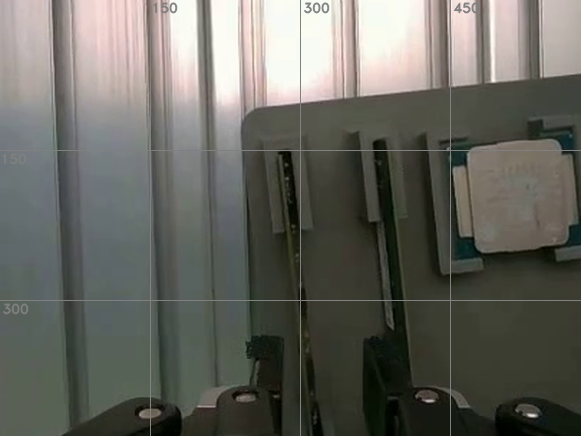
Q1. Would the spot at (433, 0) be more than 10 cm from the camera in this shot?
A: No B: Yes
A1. B

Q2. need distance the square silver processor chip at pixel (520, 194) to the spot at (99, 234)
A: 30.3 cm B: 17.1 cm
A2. B

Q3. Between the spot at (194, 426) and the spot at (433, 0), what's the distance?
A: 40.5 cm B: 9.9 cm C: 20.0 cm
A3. C

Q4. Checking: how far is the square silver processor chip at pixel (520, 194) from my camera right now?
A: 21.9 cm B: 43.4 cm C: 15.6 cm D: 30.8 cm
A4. A

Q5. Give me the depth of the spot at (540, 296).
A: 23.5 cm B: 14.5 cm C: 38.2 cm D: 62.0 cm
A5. A

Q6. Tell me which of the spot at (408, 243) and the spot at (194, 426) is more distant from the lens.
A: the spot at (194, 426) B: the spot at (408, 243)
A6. B

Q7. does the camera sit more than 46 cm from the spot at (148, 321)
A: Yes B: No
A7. B

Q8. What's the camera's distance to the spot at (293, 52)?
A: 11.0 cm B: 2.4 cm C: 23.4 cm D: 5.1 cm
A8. C

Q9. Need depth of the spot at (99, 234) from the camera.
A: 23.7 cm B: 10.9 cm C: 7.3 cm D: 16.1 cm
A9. A

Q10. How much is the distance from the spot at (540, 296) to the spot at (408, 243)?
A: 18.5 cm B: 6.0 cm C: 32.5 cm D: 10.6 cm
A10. B

